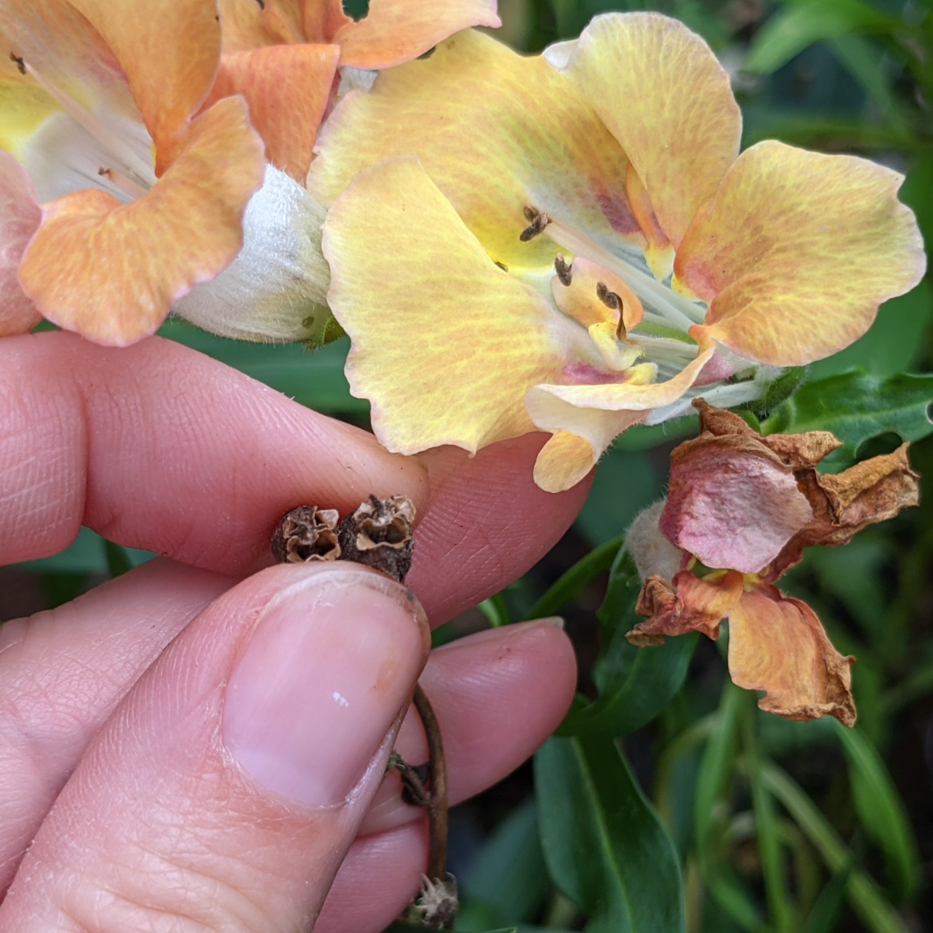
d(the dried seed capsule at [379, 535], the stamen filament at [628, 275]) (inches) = 1.1
